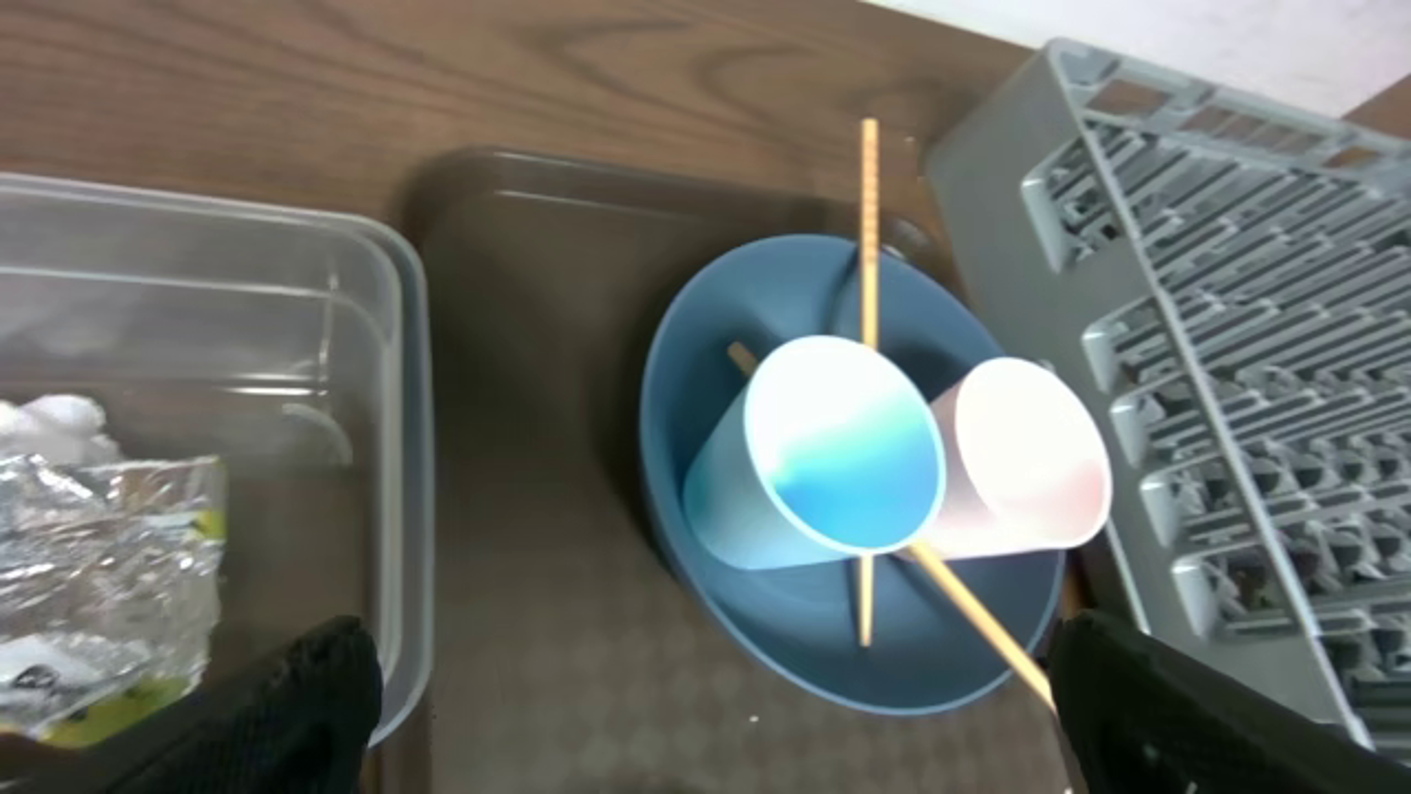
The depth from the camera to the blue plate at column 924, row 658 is eleven inches.
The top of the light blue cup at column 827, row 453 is four inches above the table.
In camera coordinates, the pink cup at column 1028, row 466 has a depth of twelve inches.
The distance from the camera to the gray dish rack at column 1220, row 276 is nineteen inches.
